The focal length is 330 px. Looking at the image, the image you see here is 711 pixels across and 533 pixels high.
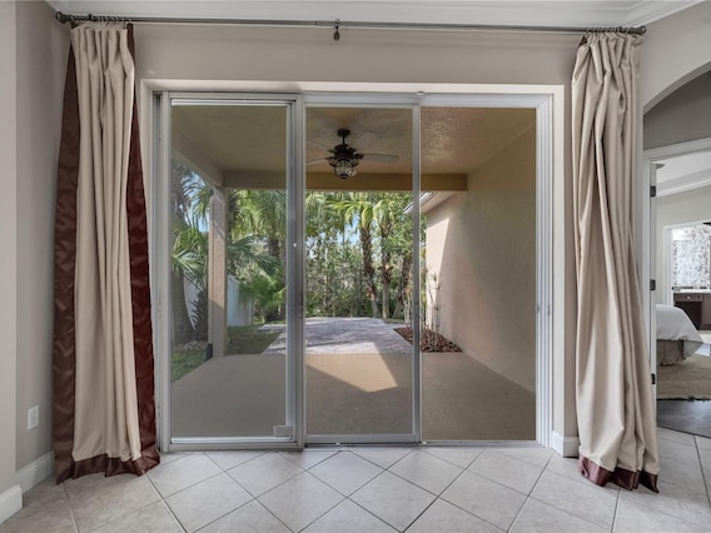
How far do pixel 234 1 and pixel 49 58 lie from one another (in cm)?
110

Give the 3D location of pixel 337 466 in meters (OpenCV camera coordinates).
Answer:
(-0.11, 1.19, 1.94)

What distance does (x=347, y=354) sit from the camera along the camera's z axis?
7.51 ft

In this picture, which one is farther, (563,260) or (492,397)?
(492,397)

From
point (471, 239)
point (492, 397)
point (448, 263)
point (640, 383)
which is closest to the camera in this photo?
point (640, 383)

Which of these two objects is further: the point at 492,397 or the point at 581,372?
the point at 492,397

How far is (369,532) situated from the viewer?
1.46 m

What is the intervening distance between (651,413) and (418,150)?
6.69 feet

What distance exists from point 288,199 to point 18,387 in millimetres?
1775

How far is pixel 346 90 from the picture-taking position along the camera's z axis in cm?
213

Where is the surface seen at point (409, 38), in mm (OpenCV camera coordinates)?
(333, -1421, 2043)

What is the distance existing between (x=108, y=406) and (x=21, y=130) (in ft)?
5.04

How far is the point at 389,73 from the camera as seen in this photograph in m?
2.04

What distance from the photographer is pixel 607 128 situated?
76.2 inches

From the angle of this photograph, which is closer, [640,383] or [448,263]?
[640,383]

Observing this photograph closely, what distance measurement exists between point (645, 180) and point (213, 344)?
3.41 m

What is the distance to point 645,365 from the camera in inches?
73.4

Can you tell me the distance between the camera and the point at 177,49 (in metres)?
1.96

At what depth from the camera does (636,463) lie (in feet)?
5.90

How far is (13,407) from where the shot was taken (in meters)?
1.52

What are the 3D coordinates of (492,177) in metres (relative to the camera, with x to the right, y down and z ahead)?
(1.79, -1.18, 4.37)

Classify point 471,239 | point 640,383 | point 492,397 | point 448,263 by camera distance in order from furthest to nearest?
point 448,263 → point 471,239 → point 492,397 → point 640,383

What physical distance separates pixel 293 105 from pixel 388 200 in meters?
0.90
